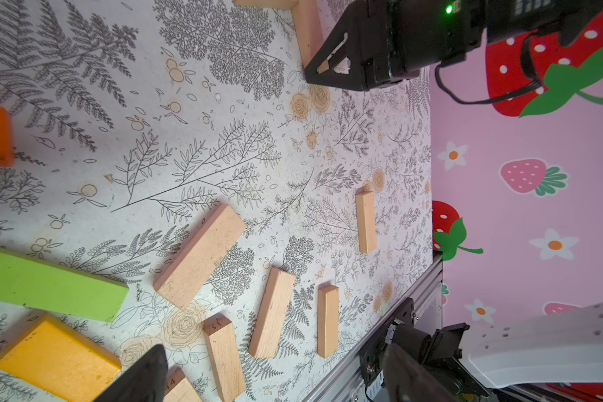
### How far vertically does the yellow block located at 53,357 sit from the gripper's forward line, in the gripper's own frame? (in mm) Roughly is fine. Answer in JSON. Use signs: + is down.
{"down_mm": 51}

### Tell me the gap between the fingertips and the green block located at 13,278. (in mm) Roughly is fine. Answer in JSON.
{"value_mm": 158}

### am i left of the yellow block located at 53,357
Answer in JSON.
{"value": false}

